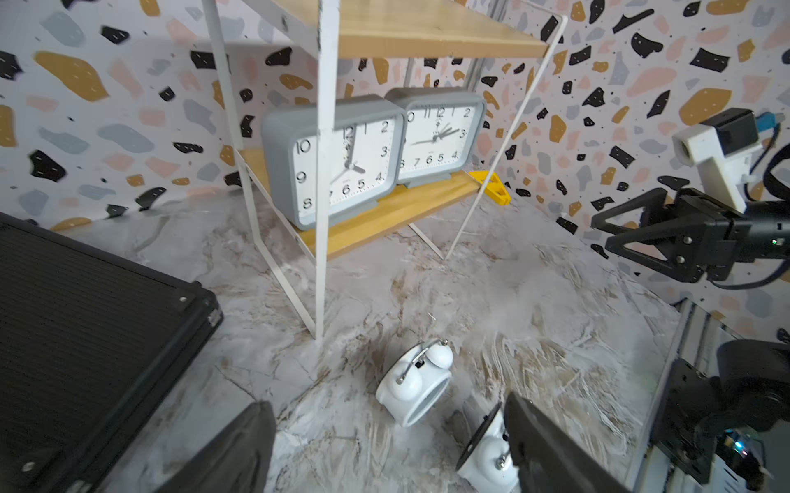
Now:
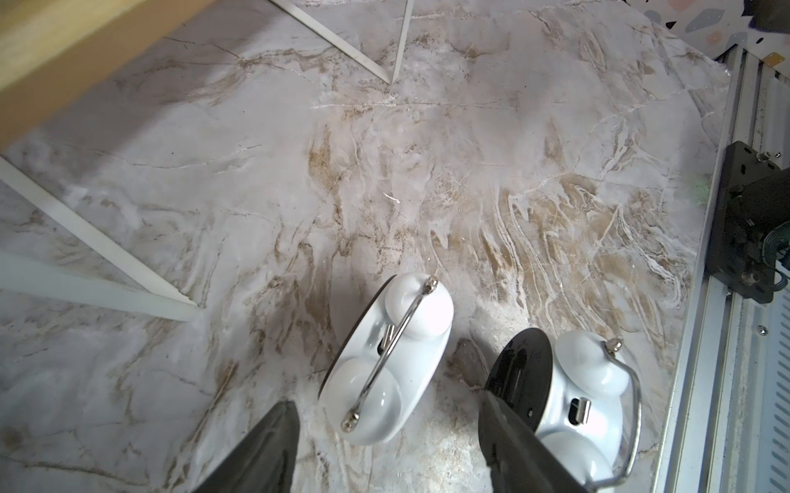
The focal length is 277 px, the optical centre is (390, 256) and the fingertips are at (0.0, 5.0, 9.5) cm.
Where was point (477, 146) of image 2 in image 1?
[487, 305]
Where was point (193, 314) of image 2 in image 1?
[317, 337]
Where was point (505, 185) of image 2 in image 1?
[501, 331]
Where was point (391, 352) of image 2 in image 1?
[421, 365]
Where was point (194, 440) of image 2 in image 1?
[298, 400]
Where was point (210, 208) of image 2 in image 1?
[339, 291]
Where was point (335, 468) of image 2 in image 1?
[364, 453]
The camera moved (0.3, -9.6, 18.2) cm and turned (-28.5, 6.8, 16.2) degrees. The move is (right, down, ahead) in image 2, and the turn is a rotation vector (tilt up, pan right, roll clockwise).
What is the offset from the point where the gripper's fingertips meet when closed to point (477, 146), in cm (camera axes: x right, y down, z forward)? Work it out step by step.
In image 1: (487, 305)
Lens distortion: small
With the camera's turn undone = (487, 305) rotated by (28.5, -6.8, -16.2) degrees = (446, 140)
Parallax in x = 446 - 477 = -31 px
Pixels from centre = 446 - 390 = 56 px
Depth = (focal length · move right - pixels from centre · move ahead) / parallax = (277 · 0.3 - 56 · 18.2) / (-31) = (83.1 - 1019.2) / (-31) = -936.1 / (-31) = 30.2 cm
Right of the camera ≈ 9.5 cm
Down from the camera ≈ -11.3 cm
Offset = (right, down, depth) - fingertips = (9.5, -11.3, 30.2) - (0.0, 5.0, 9.5) = (9.5, -16.3, 20.7) cm
Between the fingers? no
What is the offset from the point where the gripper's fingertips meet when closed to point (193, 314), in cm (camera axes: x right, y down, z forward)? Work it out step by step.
In image 1: (317, 337)
Lens distortion: small
With the camera's turn undone = (317, 337) rotated by (28.5, -6.8, -16.2) degrees = (290, 220)
Parallax in x = 290 - 193 = 97 px
Pixels from centre = 290 - 390 = -100 px
Depth = (focal length · move right - pixels from centre · move ahead) / parallax = (277 · 0.3 - (-100) · 18.2) / 97 = (83.1 - (-1820)) / 97 = 1903.1 / 97 = 19.6 cm
Right of the camera ≈ -14.0 cm
Down from the camera ≈ 3.8 cm
Offset = (right, down, depth) - fingertips = (-14.0, 3.8, 19.6) - (0.0, 5.0, 9.5) = (-14.0, -1.2, 10.1) cm
Between the fingers? no
